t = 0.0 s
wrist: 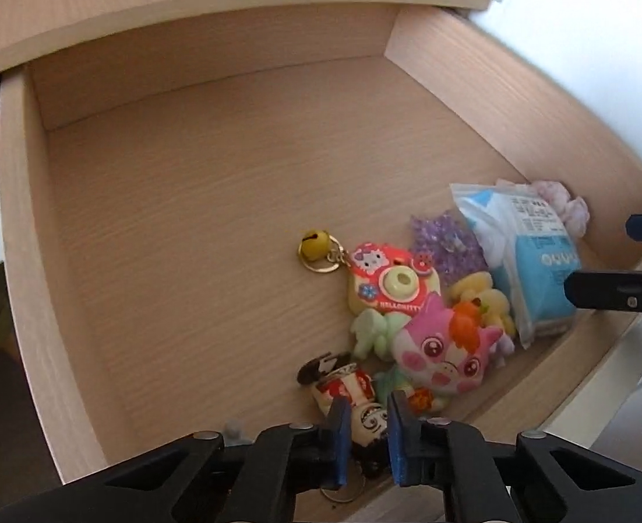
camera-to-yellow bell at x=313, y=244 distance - 0.260 m
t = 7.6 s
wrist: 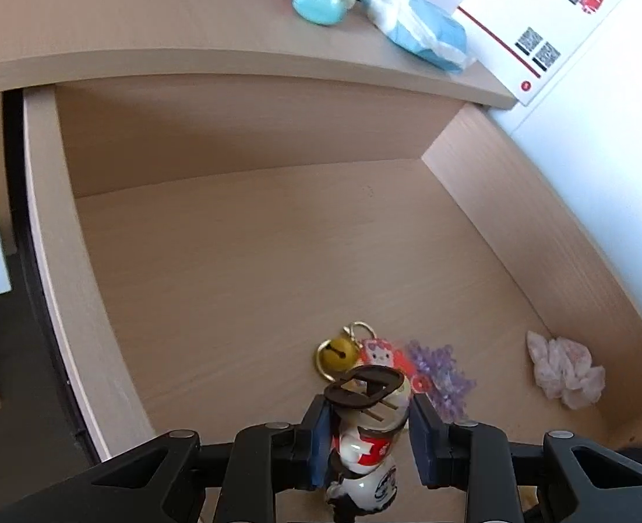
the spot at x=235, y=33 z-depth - 0.233 m
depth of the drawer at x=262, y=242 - 0.323 m
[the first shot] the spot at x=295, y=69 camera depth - 0.395 m
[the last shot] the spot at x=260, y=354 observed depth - 0.271 m
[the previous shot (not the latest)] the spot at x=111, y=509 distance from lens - 0.061 m
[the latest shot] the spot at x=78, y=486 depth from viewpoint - 0.066 m
